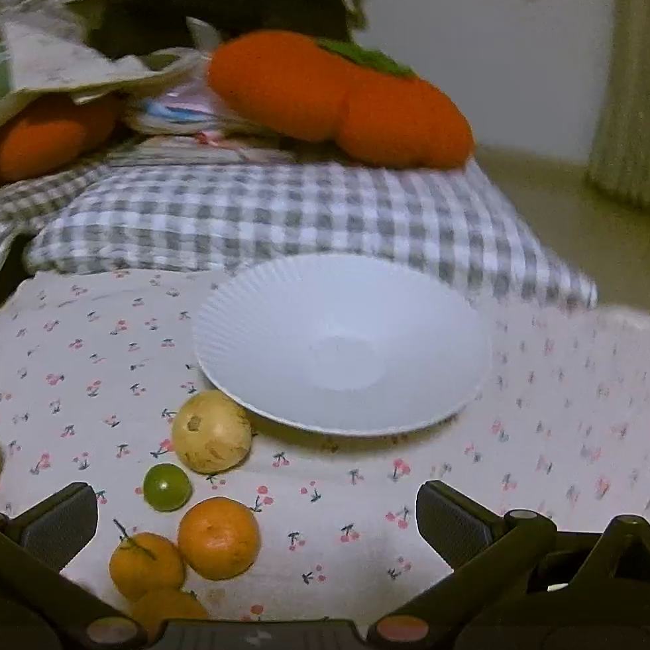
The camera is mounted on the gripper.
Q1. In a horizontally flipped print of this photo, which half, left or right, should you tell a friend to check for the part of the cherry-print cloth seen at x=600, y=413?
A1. left

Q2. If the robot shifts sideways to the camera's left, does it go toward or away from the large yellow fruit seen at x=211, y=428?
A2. toward

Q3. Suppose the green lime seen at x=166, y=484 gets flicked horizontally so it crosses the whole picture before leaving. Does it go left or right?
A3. right

